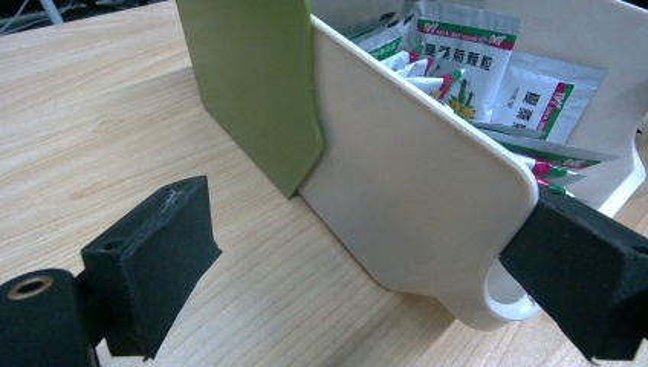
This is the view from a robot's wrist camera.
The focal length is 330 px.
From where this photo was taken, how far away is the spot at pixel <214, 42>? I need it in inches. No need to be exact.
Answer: 7 inches.
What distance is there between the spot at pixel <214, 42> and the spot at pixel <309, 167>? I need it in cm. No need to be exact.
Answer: 9 centimeters.
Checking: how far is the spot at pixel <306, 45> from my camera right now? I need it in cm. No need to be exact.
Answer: 12 centimeters.
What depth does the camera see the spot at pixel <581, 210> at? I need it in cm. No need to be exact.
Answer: 7 centimeters.
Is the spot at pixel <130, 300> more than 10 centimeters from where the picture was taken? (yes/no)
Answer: No.
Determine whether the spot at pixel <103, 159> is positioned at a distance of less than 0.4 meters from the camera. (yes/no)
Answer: Yes.
